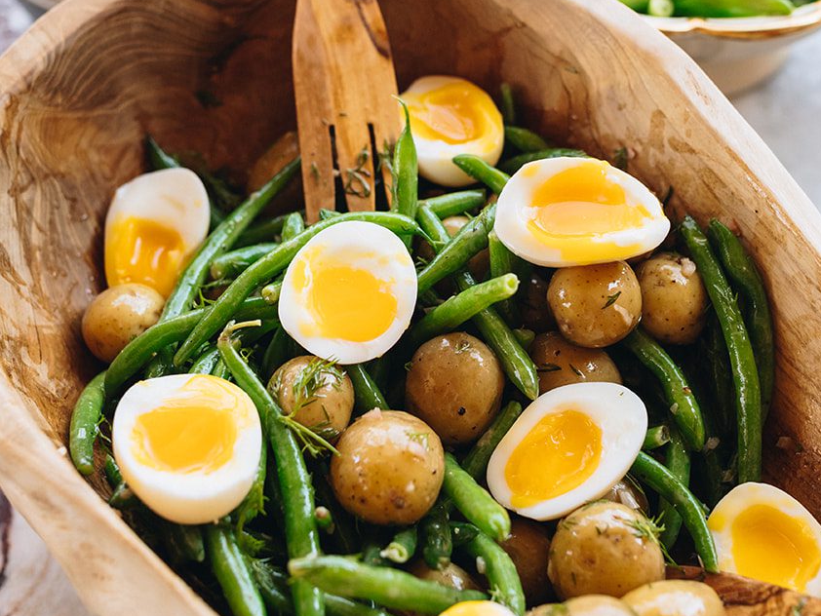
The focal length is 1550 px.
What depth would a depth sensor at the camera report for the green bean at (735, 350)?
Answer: 48.6 cm
